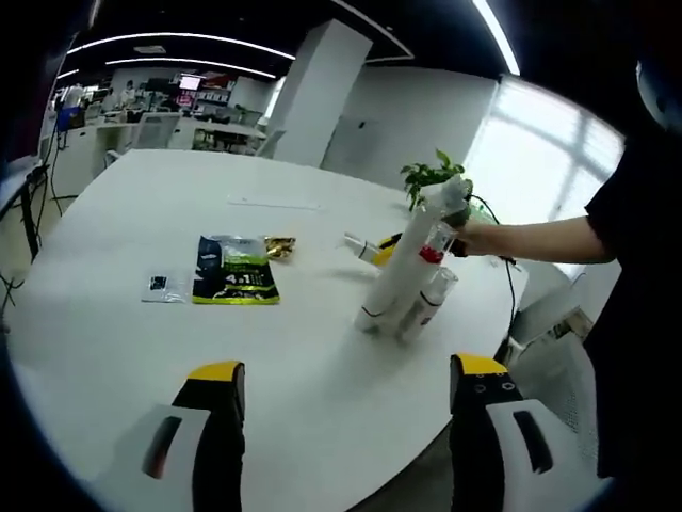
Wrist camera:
Query: Where along the depth axis is the point at 388,86, counting from the camera (millimetres)?
Result: 2844
Query: Estimate the real-world distance between the point at 278,320 and the point at 256,213. (Unit: millimetres)
Result: 302
Query: Pick the farther one: the point at 491,117 or the point at 278,320.
Result: point at 491,117
